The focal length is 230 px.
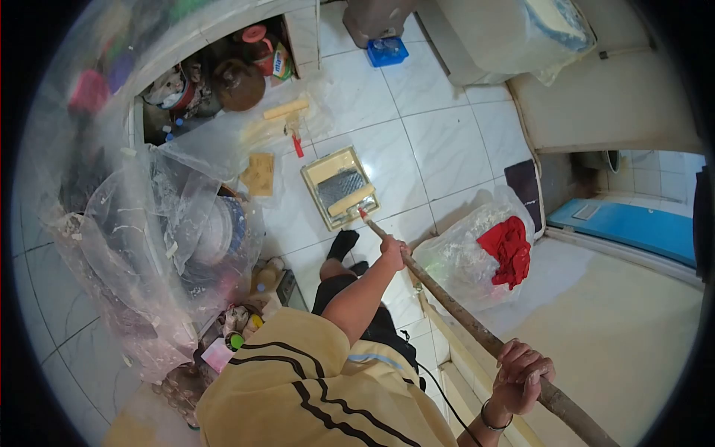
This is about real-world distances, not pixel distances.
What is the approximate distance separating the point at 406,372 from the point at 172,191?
0.951 metres

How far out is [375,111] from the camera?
43.87 inches

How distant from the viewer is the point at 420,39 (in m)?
1.018

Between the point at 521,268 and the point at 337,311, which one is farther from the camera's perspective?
the point at 521,268

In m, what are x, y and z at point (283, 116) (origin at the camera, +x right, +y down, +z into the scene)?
(-0.408, -0.560, 1.051)

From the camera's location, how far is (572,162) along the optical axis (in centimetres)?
136.7

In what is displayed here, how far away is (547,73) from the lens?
67.8 cm

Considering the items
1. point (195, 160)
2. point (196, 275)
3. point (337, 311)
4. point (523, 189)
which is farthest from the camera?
point (523, 189)

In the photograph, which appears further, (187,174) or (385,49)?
(385,49)

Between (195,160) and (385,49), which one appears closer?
(195,160)

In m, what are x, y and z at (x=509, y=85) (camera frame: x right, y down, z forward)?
(1.033, -0.968, 1.141)

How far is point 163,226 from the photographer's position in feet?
1.827

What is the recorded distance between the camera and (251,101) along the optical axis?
93.1cm

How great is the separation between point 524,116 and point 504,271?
1085 millimetres

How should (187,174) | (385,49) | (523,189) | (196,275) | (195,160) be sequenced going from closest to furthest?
(196,275)
(195,160)
(187,174)
(385,49)
(523,189)

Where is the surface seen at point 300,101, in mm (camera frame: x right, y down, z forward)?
(-309, -622, 1016)

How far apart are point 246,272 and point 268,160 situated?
0.572 meters

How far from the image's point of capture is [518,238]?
814mm

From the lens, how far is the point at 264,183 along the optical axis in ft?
3.562

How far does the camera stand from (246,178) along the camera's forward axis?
1.062m

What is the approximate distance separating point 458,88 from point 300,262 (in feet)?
4.451

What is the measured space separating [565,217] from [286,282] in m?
1.980

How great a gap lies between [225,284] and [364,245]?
2.316 feet
